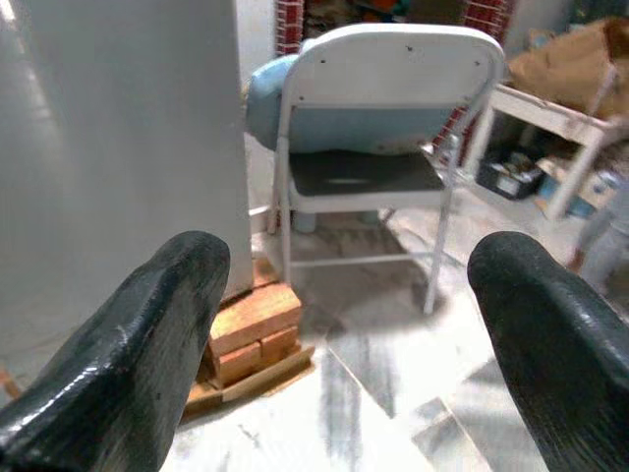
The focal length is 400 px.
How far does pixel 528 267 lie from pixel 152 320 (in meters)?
0.07

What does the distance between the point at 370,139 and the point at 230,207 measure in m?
0.38

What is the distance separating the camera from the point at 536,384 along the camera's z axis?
0.07 m

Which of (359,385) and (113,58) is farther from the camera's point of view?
(359,385)

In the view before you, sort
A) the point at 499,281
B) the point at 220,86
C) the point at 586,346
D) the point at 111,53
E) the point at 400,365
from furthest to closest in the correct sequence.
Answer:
the point at 400,365 → the point at 220,86 → the point at 111,53 → the point at 499,281 → the point at 586,346

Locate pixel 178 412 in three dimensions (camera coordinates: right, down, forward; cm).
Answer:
(-2.7, 3.5, 7.8)

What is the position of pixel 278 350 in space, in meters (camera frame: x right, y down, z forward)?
(-0.081, 0.266, 0.901)

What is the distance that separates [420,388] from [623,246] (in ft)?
2.14

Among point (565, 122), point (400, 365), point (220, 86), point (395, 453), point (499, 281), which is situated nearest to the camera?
point (499, 281)

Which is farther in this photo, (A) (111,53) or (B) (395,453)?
(B) (395,453)

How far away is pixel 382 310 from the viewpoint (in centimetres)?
109.3

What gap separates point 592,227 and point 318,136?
0.84 m

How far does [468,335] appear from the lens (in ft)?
3.42

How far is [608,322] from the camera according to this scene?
63 mm

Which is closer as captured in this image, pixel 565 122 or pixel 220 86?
pixel 220 86

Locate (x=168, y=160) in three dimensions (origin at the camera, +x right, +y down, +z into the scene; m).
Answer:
(-0.218, -0.109, 0.591)

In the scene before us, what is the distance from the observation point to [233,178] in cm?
68.9

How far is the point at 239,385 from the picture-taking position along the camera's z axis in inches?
33.05

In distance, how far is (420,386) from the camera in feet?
3.04

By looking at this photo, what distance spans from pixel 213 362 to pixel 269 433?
0.624 feet

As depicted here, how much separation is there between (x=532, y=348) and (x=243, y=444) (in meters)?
0.86

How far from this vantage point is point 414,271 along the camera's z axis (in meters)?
1.21

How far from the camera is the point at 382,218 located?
1403 mm
